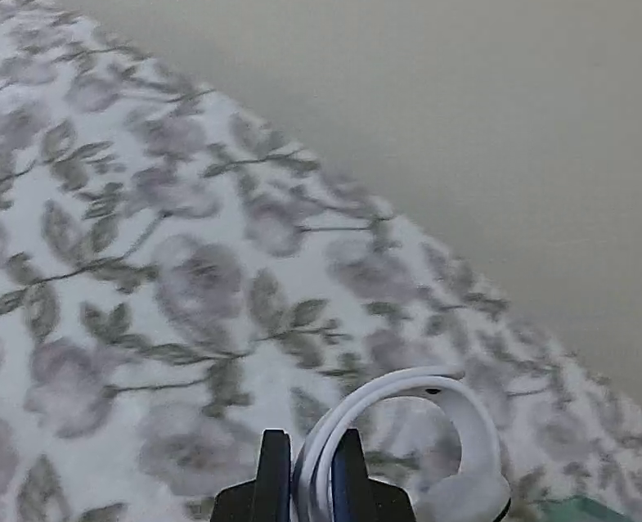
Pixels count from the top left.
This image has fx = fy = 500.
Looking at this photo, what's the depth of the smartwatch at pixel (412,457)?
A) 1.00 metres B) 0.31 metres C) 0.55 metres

B) 0.31 metres

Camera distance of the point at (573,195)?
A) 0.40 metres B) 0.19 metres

A) 0.40 metres

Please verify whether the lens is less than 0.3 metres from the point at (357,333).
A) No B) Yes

A) No

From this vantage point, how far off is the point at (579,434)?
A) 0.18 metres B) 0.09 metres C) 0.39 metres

C) 0.39 metres

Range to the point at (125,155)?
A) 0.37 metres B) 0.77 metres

A) 0.37 metres

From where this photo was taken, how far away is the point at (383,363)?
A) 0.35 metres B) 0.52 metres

A) 0.35 metres

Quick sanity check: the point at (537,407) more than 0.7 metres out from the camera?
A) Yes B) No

B) No

